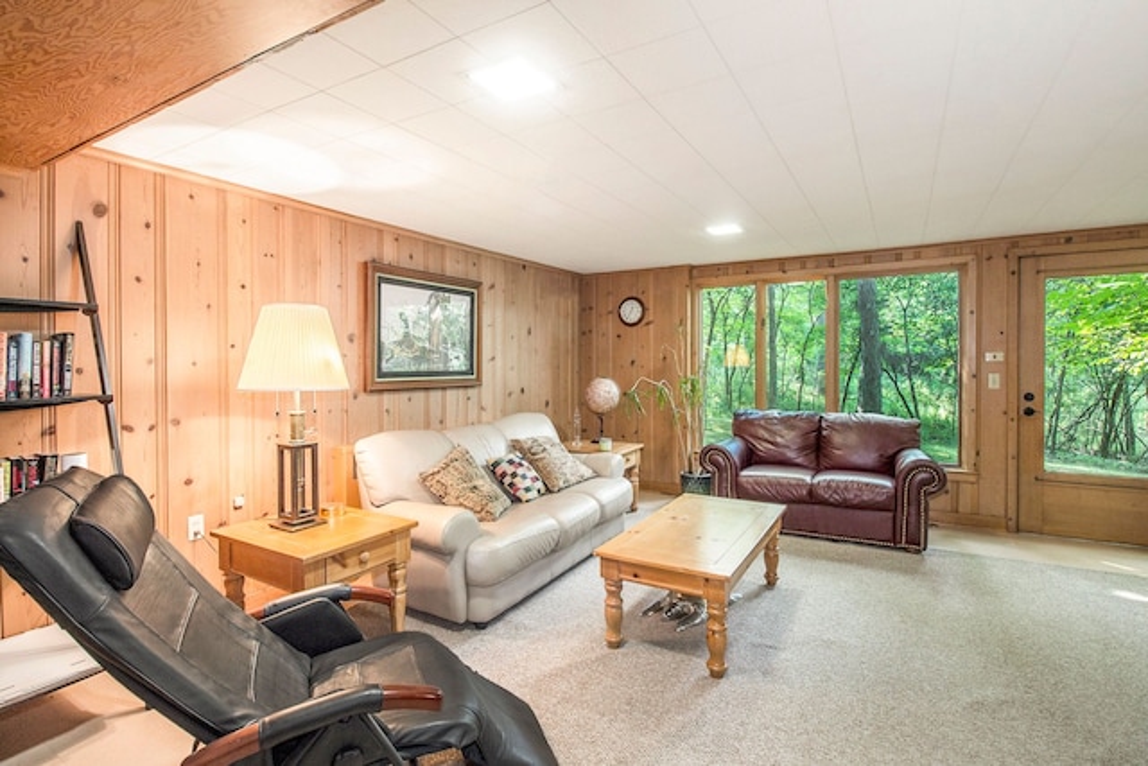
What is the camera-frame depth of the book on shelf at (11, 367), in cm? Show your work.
Edge pixels: (13, 333), (10, 401)
Real size across the view ≈ 25.0 cm
Apparent size = √((13 − 10)² + (401 − 333)²) = 68 px
Focal length ≈ 570 px
Depth = focal length × real size ÷ apparent size = 570 × 25.0 ÷ 68 = 209.6 cm
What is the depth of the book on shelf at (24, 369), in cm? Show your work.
Edge pixels: (25, 332), (24, 399)
Real size across the view ≈ 25.1 cm
Apparent size = √((25 − 24)² + (399 − 332)²) = 67 px
Depth = focal length × real size ÷ apparent size = 570 × 25.1 ÷ 67 = 213.5 cm
